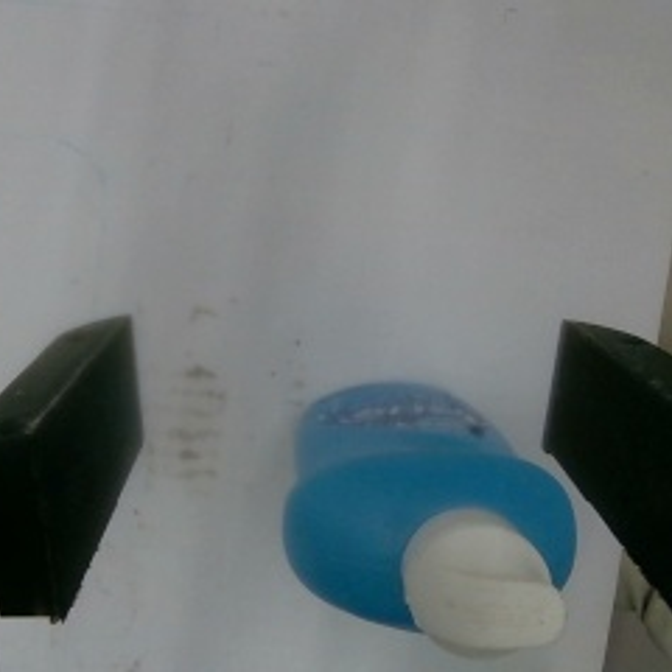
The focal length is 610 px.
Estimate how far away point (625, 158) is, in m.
0.31
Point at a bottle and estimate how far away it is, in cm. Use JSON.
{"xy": [415, 485], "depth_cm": 16.3}
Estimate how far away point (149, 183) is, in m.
0.33
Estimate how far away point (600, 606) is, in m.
0.33
